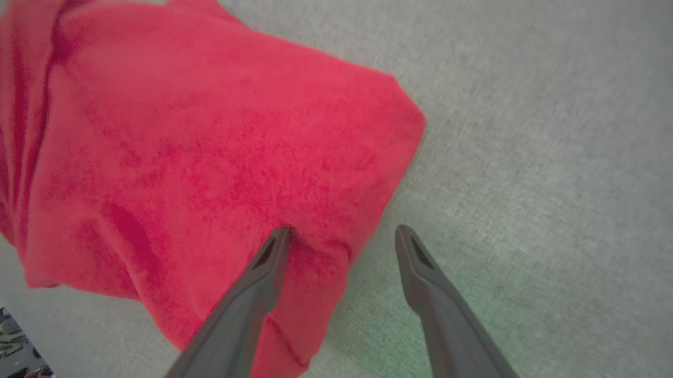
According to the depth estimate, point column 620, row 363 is 10.8 centimeters from the camera.
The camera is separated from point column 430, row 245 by 12.7 centimeters.
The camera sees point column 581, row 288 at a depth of 11.6 centimeters.
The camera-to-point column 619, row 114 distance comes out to 13.5 centimeters.
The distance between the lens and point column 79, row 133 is 10.7 centimeters.
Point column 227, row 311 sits 6.8 centimeters from the camera.
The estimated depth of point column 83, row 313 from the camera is 15.4 centimeters.
